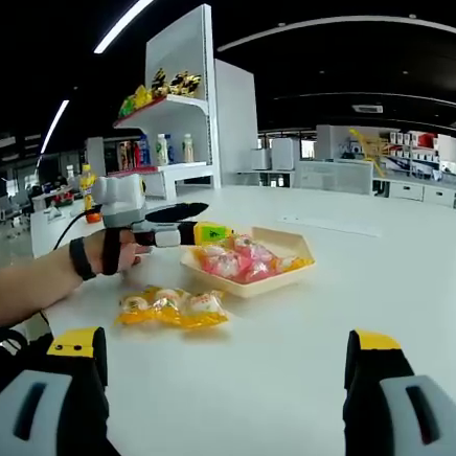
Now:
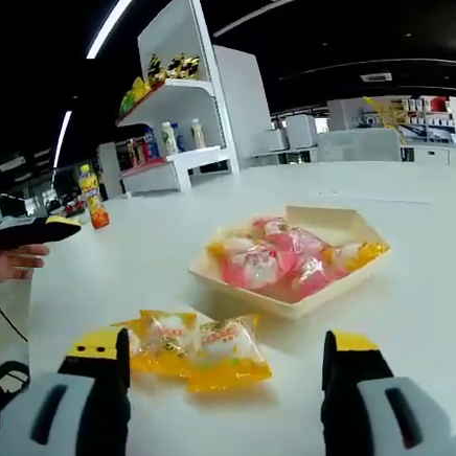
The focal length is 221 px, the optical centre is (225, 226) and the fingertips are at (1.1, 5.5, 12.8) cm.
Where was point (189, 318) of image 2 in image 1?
[179, 292]
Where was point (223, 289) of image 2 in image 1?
[202, 275]
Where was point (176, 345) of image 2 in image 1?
[173, 304]
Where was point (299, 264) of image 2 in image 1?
[252, 265]
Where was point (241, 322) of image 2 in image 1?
[213, 294]
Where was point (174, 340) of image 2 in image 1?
[172, 301]
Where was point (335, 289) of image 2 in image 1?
[272, 282]
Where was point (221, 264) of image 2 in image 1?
[201, 261]
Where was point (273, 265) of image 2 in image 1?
[235, 263]
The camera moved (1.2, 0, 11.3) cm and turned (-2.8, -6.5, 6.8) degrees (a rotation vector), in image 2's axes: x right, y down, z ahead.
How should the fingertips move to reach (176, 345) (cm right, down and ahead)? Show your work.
Same point in image 1: (173, 304)
Lens distortion: too large to triangulate
Depth ≈ 13.7 cm
Right of the camera ≈ -3.5 cm
Down from the camera ≈ 8.4 cm
From the fingertips = (right, down, depth) - fingertips = (-3.5, 8.4, 13.7) - (1.1, 5.5, 12.8) = (-4.6, 2.9, 0.9) cm
Between the fingers? no
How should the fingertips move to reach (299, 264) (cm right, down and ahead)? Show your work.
Same point in image 1: (252, 265)
Lens distortion: too large to triangulate
Depth ≈ 17.2 cm
Right of the camera ≈ 6.1 cm
Down from the camera ≈ 3.0 cm
From the fingertips = (right, down, depth) - fingertips = (6.1, 3.0, 17.2) - (1.1, 5.5, 12.8) = (5.0, -2.5, 4.4) cm
Between the fingers? no
